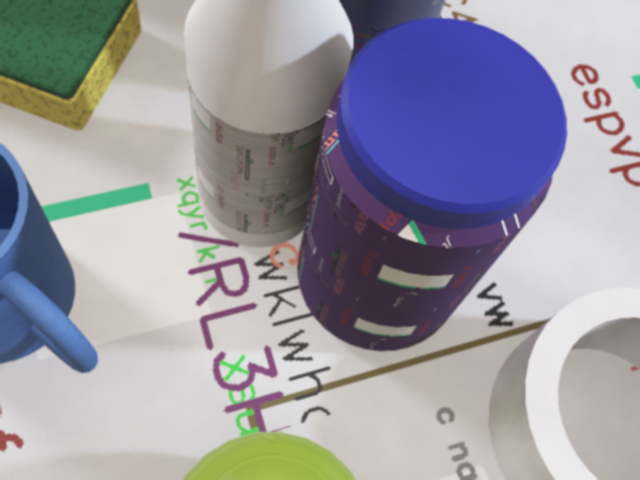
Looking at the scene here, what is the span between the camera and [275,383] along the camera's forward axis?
339 mm

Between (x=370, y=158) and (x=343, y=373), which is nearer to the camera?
(x=370, y=158)

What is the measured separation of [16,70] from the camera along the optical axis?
352mm

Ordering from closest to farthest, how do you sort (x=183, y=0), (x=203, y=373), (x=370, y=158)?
(x=370, y=158) < (x=203, y=373) < (x=183, y=0)

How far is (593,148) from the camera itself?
0.41 meters

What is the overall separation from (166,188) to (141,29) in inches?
3.75

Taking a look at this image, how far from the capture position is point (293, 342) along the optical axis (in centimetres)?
34.8

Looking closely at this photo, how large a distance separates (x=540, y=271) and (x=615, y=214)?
0.182ft

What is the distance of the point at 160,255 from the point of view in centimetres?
35.8

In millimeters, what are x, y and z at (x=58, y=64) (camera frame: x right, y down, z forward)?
(-122, -82, 356)

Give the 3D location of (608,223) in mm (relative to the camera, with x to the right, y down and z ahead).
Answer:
(148, -8, 391)

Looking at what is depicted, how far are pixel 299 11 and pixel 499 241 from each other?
0.315ft

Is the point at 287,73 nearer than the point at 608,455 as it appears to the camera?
Yes

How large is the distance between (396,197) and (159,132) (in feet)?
0.64

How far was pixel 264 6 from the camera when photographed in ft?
0.77

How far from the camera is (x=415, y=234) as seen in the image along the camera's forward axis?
0.772ft

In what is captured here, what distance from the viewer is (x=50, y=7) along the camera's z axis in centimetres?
36.8
